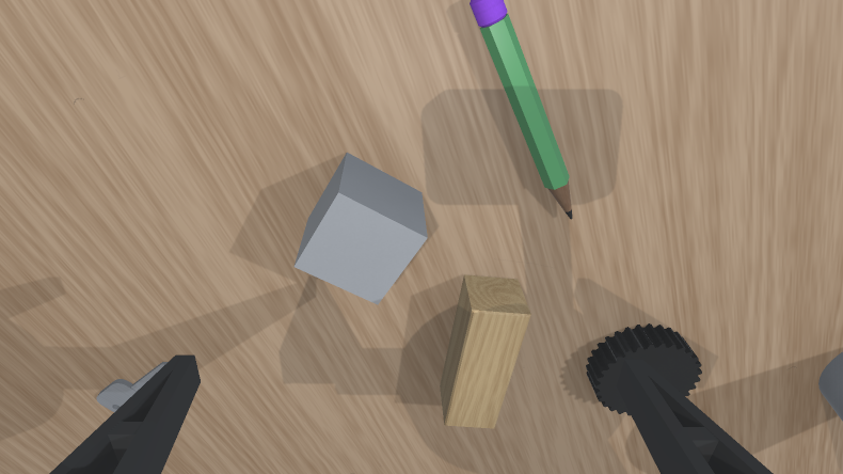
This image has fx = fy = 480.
**Question:** Measure the gap from the fingertips to the gear. [centimetres] Reply in plain English.
**Answer:** roughly 15.9 cm

**Question:** Sideways move to line up with the block seen at (363, 231), please. [centimetres] Reply in plain English.
**Answer:** Estimate: 1.4 cm left.

**Question:** Distance and direction, both horizontal and vertical, from the gripper's aim to the key? [centimetres] Reply in plain English.
**Answer:** 14.6 cm left and 11.0 cm down, then it's aligned.

**Question:** Which way and how far, on each of its three axes, should the hand travel to reach the pencil? [centimetres] Reply in plain English.
**Answer:** The pencil is 4.1 cm right, 4.9 cm up and 8.2 cm forward.

**Question:** Figure out the distance from the fingertips to point (415, 266). [centimetres] Reply in plain English.
**Answer:** approx 10.1 cm

